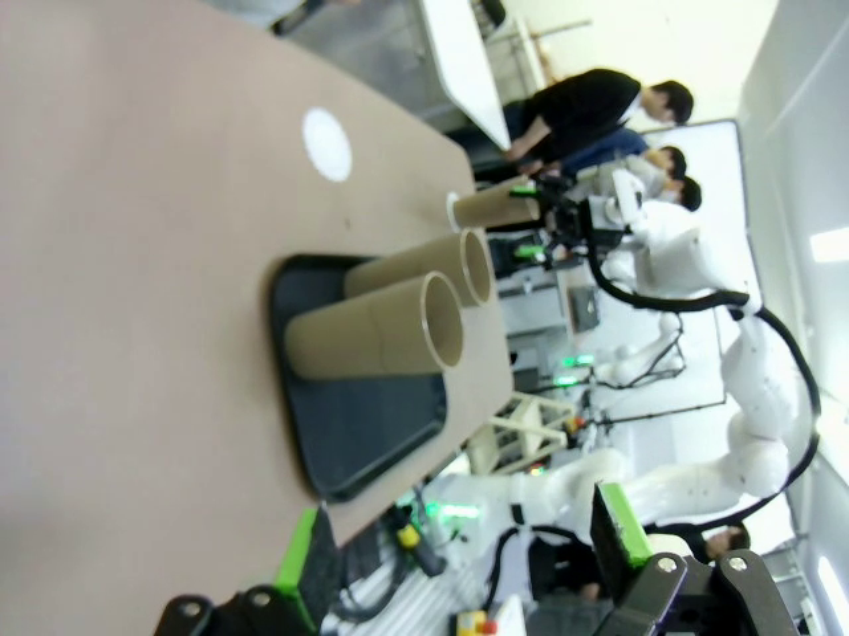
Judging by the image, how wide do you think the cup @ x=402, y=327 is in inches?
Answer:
Approx. 2.9 inches
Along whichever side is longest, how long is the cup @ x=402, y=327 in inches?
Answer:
Approx. 6.6 inches
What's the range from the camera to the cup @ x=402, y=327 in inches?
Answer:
Approx. 15.3 inches
